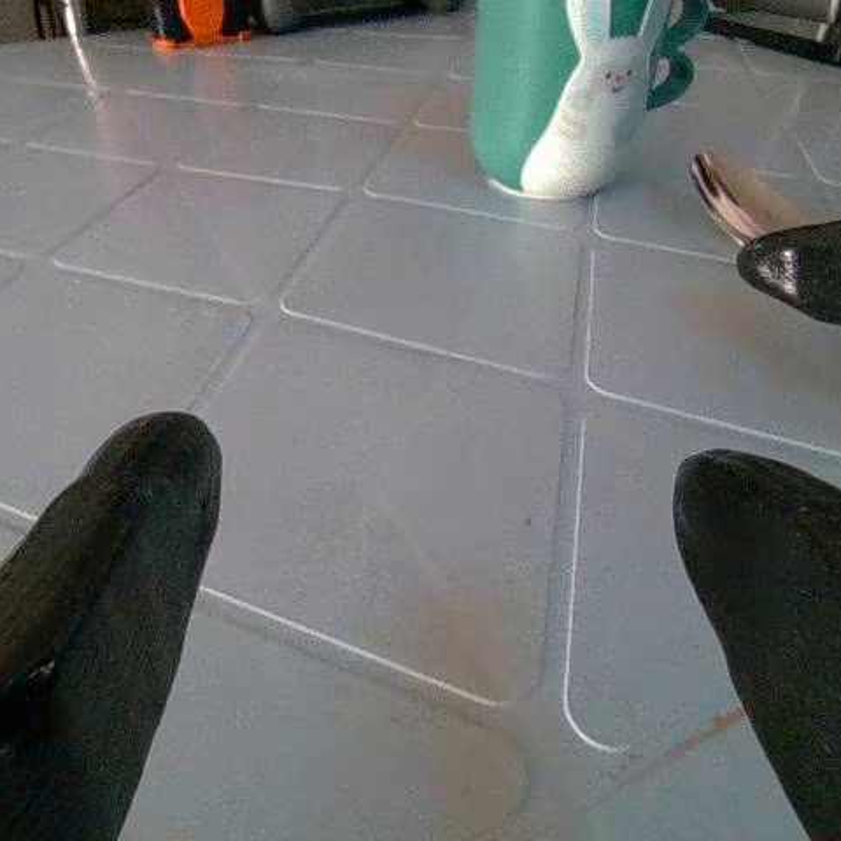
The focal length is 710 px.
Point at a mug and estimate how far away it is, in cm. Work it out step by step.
Position in the image: (565, 88)
Endpoints: (472, 99), (652, 99)
Apparent span = 652 - 472 = 180 px
Actual span ~ 7.5 cm
Depth = focal length * actual span / apparent span = 710 * 7.5 / 180 = 29.6 cm
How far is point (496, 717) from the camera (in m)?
0.13
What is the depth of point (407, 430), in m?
0.20
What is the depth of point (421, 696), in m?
0.14
